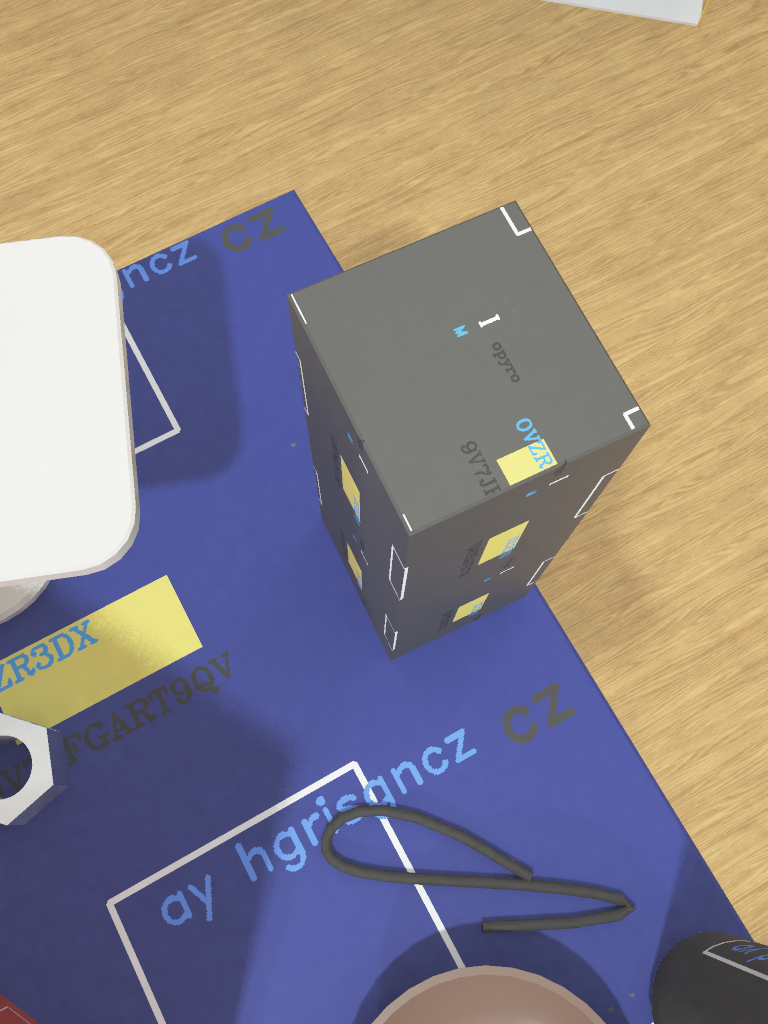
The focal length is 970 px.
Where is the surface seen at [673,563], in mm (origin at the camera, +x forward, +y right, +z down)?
(1400, 418, 74)

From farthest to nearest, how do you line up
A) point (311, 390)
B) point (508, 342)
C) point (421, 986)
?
1. point (421, 986)
2. point (311, 390)
3. point (508, 342)

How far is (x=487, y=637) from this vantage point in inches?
16.49

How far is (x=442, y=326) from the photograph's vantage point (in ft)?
0.797

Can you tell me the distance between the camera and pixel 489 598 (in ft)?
1.245

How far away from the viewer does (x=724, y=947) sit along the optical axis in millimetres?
346

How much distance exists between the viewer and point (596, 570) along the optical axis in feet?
4.577

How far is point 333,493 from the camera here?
1.123ft

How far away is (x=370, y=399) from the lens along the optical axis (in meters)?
0.237

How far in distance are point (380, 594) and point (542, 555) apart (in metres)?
0.059

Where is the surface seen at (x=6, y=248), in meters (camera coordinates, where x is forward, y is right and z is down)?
(0.320, -0.125, -0.087)

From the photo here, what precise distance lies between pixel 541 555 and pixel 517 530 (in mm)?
64

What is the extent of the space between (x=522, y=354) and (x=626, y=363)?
4.303ft

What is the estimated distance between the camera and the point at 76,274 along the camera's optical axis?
317 millimetres

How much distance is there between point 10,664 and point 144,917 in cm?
11.9

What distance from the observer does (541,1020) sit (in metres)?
0.365

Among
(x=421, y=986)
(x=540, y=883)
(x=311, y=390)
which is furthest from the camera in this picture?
(x=540, y=883)

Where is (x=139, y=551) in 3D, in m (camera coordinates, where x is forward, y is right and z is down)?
(0.428, -0.108, 0.017)

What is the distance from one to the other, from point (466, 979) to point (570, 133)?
152.1 centimetres

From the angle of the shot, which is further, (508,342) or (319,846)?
(319,846)

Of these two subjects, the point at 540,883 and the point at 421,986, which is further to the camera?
the point at 540,883

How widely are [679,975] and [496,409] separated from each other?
23.9 centimetres

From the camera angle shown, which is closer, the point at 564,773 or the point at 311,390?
the point at 311,390
